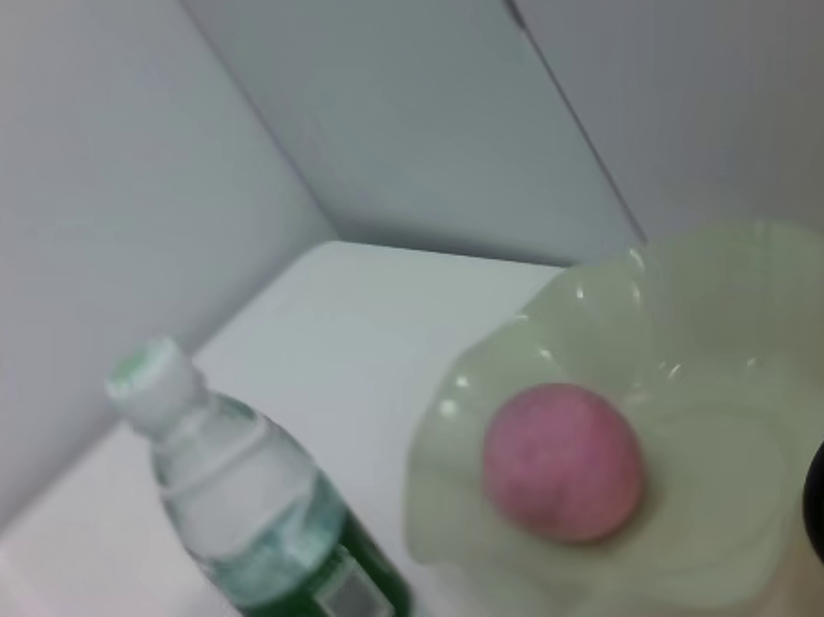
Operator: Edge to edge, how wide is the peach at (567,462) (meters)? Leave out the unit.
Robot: 0.067
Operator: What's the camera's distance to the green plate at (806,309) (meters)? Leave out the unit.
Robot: 0.465
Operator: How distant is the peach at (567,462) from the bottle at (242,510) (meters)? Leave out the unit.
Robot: 0.130
